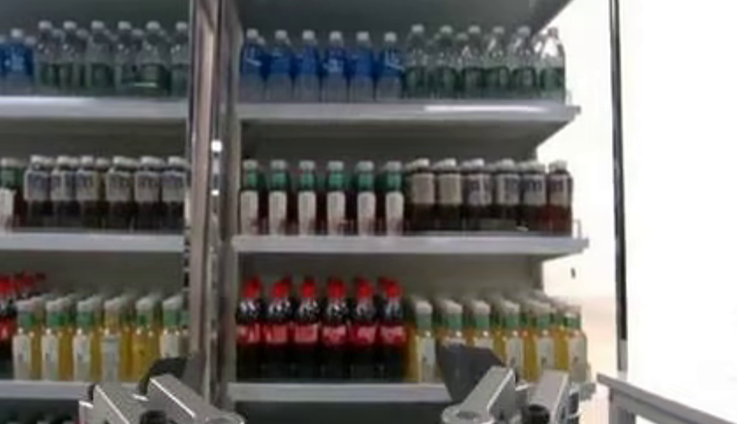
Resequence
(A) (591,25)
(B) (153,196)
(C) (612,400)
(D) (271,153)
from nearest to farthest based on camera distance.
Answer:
(C) (612,400) → (B) (153,196) → (D) (271,153) → (A) (591,25)

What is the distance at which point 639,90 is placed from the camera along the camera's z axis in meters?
2.10

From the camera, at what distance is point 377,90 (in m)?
1.55

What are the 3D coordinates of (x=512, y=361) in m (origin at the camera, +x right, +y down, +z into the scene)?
(0.344, 0.361, 1.433)

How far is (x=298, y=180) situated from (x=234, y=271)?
279 mm

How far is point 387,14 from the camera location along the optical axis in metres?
1.77

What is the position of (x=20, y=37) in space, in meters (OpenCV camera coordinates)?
(-0.913, -0.458, 1.458)

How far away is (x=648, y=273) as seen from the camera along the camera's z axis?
2058 mm

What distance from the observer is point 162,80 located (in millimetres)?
1477

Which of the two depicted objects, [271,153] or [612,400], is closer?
[612,400]

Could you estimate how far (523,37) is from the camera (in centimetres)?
158.5

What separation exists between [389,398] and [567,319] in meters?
0.48

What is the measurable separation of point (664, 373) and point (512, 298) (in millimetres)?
399

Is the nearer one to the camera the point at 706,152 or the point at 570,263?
the point at 570,263

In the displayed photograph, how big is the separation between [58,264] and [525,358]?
1.32 m

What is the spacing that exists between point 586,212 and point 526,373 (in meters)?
0.71

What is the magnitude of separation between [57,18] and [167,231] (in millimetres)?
820

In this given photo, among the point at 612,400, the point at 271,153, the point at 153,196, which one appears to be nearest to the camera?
the point at 612,400

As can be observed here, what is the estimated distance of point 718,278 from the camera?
6.856 feet

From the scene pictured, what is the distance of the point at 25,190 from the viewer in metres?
1.38

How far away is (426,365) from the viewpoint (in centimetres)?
141.2

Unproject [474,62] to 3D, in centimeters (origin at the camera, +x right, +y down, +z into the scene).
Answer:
(26.7, -38.3, 154.9)

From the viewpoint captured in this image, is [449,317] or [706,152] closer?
[449,317]
